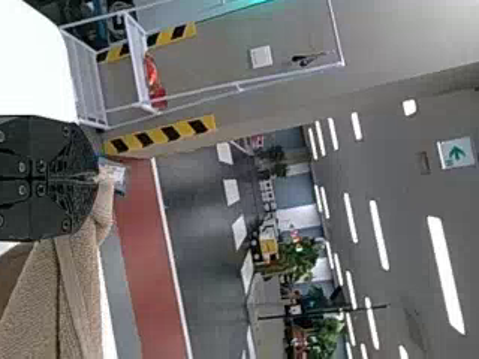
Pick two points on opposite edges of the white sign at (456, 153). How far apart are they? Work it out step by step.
Real size ≈ 21.4 cm
Edges: (454, 140), (459, 166)
Apparent size = √((459 - 454)² + (166 - 140)²) = 26 px
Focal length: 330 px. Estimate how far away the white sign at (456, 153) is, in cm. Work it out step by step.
Depth = focal length · real size / apparent size = 330 · 21.4 / 26 = 271.6 cm
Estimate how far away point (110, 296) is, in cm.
196.8
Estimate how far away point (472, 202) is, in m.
2.769
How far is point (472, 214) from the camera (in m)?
2.807
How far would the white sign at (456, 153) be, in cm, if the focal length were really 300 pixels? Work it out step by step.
Depth = focal length · real size / apparent size = 300 · 21.4 / 26 = 246.9 cm
